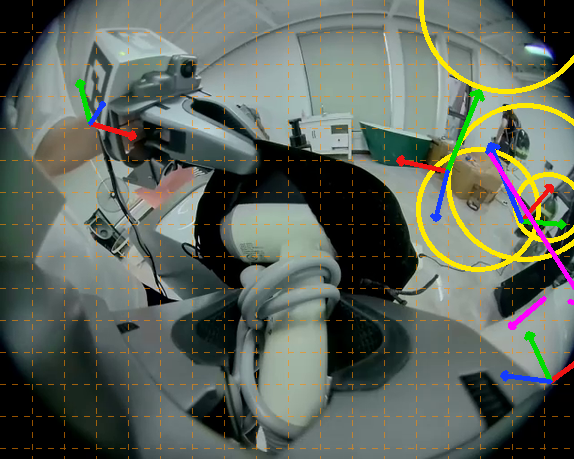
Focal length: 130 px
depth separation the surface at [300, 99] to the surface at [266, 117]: 0.40 m
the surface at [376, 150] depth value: 1.87 m
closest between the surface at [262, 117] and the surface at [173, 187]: the surface at [173, 187]
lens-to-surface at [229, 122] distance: 0.12 m
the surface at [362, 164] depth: 2.05 m
